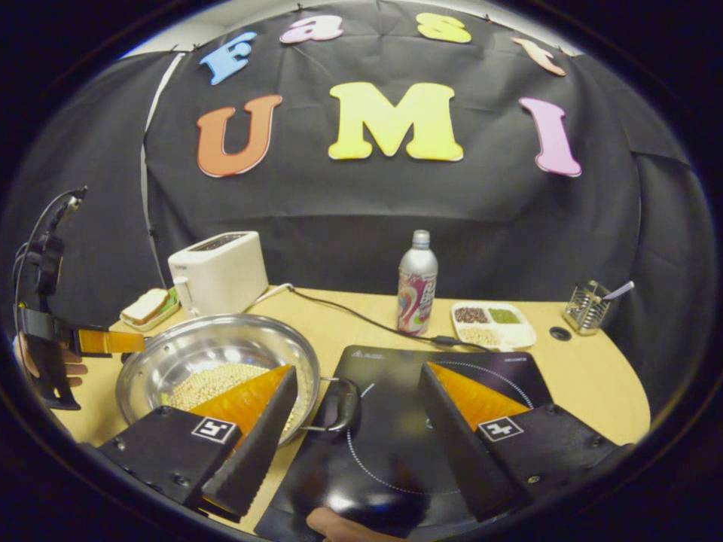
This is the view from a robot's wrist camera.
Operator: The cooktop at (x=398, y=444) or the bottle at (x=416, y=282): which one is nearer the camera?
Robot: The cooktop is closest.
